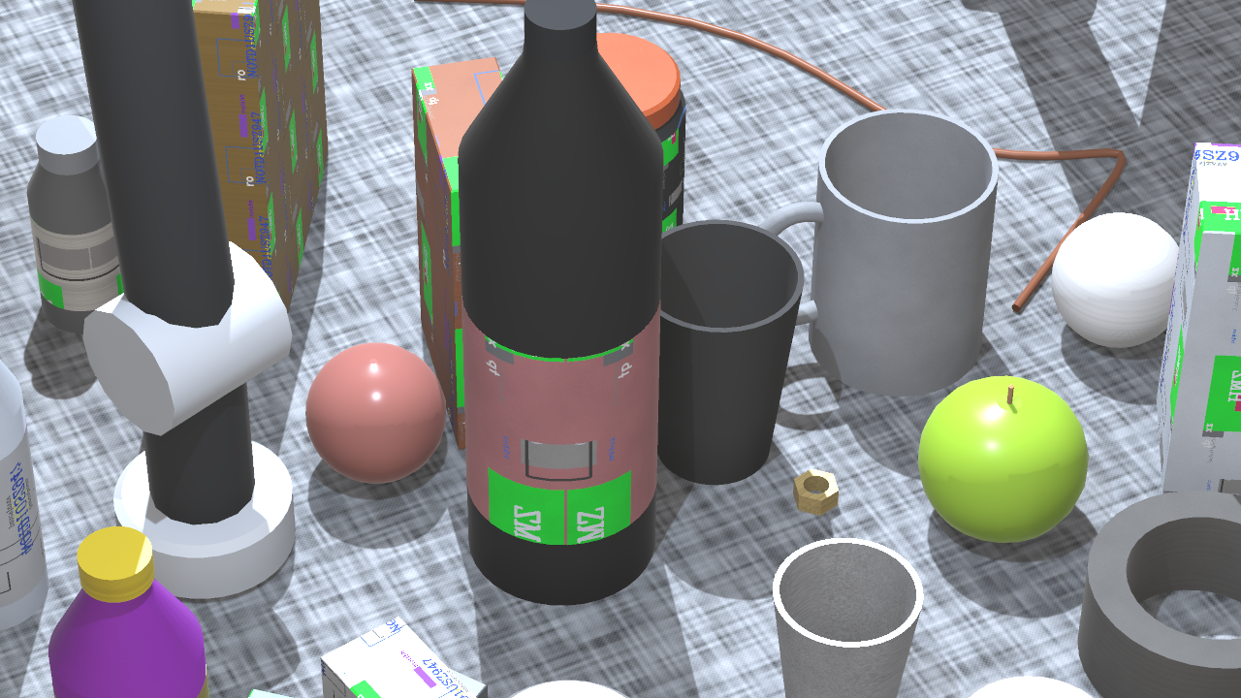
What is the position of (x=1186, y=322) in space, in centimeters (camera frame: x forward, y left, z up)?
(165.5, -26.0, 1.2)

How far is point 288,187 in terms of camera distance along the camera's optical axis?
1.779m

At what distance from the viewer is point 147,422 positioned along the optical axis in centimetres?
159.4

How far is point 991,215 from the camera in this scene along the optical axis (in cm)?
172.3

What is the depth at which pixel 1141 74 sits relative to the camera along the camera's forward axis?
6.421 ft

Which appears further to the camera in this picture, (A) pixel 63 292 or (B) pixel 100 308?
(A) pixel 63 292

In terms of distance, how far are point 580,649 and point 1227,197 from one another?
0.358 m

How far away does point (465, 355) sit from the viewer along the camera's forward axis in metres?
1.598

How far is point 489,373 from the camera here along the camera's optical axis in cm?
158.0

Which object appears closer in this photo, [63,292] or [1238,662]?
[1238,662]

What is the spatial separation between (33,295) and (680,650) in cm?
40.3

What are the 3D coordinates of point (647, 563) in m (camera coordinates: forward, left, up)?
(1.679, -0.012, -0.100)

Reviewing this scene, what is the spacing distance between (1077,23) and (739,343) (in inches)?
17.16

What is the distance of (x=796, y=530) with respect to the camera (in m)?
1.698

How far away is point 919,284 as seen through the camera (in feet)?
5.635

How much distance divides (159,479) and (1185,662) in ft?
1.535
